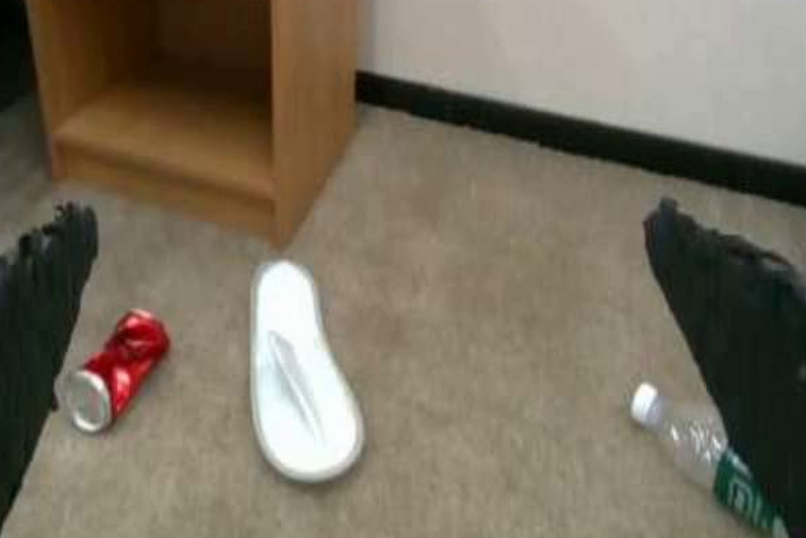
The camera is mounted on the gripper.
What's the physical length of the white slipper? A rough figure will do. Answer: Estimated 25 centimetres.
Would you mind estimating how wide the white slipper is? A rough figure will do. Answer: roughly 9 centimetres
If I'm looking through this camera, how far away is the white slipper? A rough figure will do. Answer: Looks like 68 centimetres.
